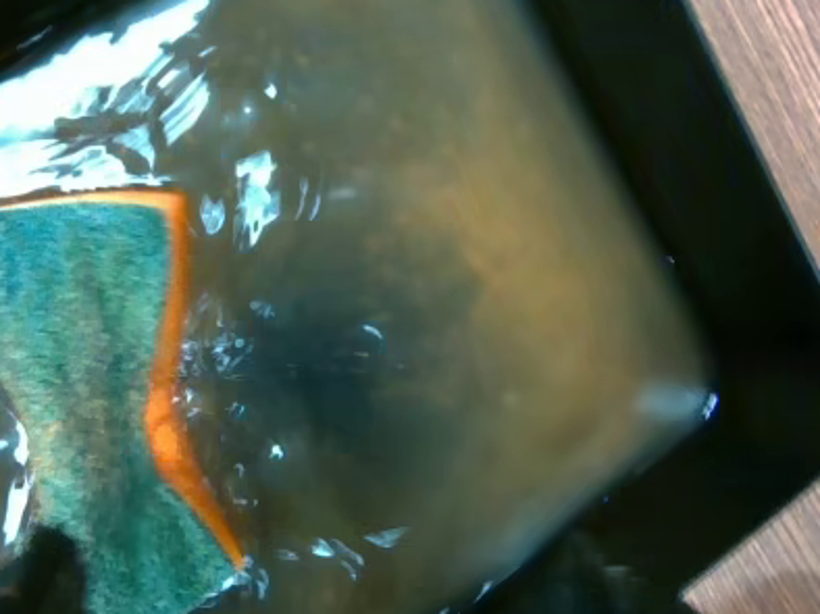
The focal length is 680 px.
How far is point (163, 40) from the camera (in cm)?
15.6
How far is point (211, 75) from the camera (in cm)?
15.8
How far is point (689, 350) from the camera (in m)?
0.189
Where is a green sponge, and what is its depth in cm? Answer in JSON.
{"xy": [40, 277], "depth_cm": 12.2}
